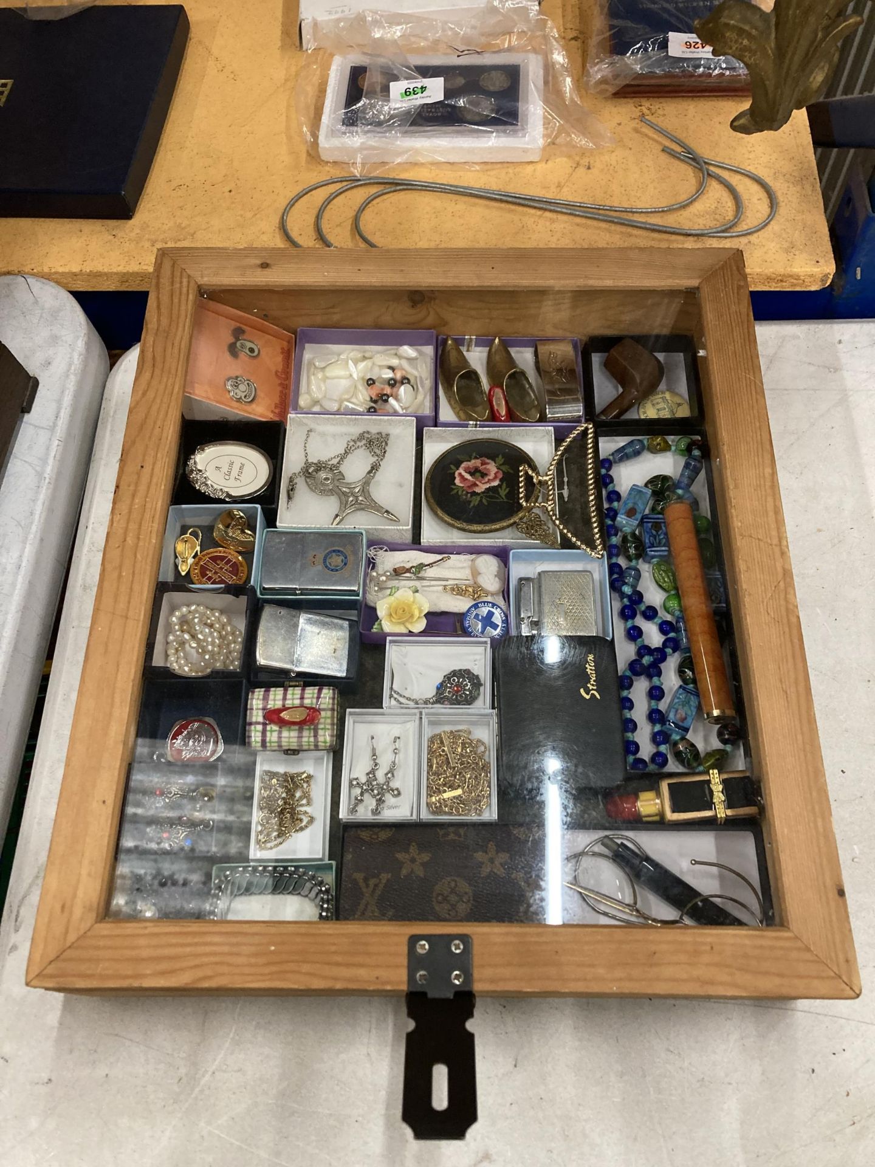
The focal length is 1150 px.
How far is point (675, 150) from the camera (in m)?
0.818
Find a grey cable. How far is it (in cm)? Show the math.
Pixel: (556, 204)
Opposite edges: (284, 208), (777, 197)
Span in pixels = √((777 - 284)² + (208 - 197)²) = 493 px
Physical span ≈ 34.1 cm
Distance from the camera = focal length · physical span / span in pixels = 1150 · 34.1 / 493 = 79.5 cm
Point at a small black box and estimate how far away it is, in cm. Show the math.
Pixel: (558, 715)
Opposite edges: (552, 636), (567, 794)
Span in pixels = √((567 - 552)² + (794 - 636)²) = 159 px
Physical span ≈ 8.4 cm
Distance from the camera = focal length · physical span / span in pixels = 1150 · 8.4 / 159 = 60.8 cm
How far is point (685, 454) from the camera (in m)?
0.701
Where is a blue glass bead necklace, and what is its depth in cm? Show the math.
Pixel: (650, 614)
Opposite edges: (636, 439), (664, 768)
Span in pixels = √((664 - 636)² + (768 - 439)²) = 330 px
Physical span ≈ 19.3 cm
Distance from the camera = focal length · physical span / span in pixels = 1150 · 19.3 / 330 = 67.3 cm
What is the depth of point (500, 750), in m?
0.609
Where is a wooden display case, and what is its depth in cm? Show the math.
Pixel: (751, 598)
Opposite edges: (308, 990), (629, 248)
Span in pixels = √((629 - 308)² + (990 - 248)²) = 808 px
Physical span ≈ 40.6 cm
Distance from the camera = focal length · physical span / span in pixels = 1150 · 40.6 / 808 = 57.8 cm
